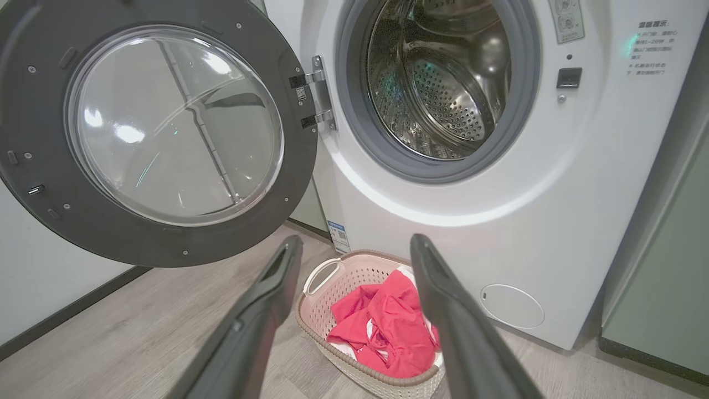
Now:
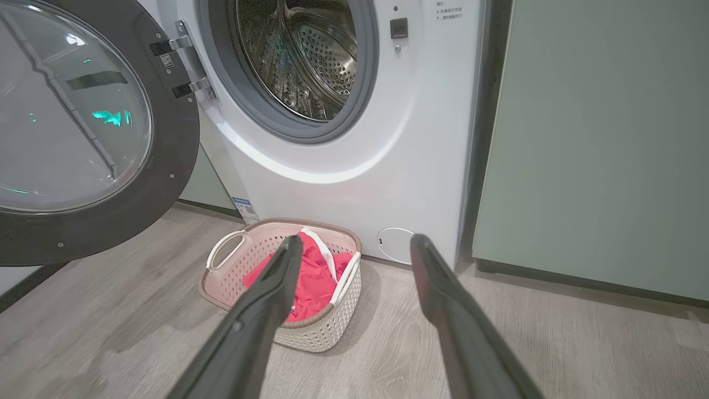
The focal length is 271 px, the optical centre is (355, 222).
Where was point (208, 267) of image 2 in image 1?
[305, 292]
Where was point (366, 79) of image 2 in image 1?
[513, 126]
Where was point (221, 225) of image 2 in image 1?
[309, 243]
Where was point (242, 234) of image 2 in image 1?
[338, 262]
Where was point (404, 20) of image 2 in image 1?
[578, 70]
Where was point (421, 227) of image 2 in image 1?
[542, 293]
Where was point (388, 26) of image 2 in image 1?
[555, 75]
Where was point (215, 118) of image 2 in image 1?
[330, 148]
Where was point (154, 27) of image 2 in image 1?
[295, 62]
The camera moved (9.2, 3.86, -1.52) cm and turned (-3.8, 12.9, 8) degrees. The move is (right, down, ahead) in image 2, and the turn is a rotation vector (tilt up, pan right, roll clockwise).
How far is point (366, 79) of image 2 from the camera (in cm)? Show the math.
In image 1: (513, 126)
Lens distortion: small
With the camera's turn undone = (513, 126) rotated by (3.8, -12.9, -8) degrees = (428, 99)
Parallax in x = 428 − 366 = 62 px
Pixels from centre = 428 − 355 = 73 px
Depth = (focal length × move right − pixels from centre × move ahead) ÷ parallax = (271 × 9.2 − 73 × (-1.52)) ÷ 62 = (2493.2 − (-110.96)) ÷ 62 = 2604.16 ÷ 62 = 42.0 cm
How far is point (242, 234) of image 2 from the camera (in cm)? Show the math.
In image 1: (338, 262)
Lens distortion: small
With the camera's turn undone = (338, 262) rotated by (3.8, -12.9, -8) degrees = (280, 251)
Parallax in x = 280 − 242 = 38 px
Pixels from centre = 280 − 355 = -75 px
Depth = (focal length × move right − pixels from centre × move ahead) ÷ parallax = (271 × 9.2 − (-75) × (-1.52)) ÷ 38 = (2493.2 − 114) ÷ 38 = 2379.2 ÷ 38 = 62.6 cm
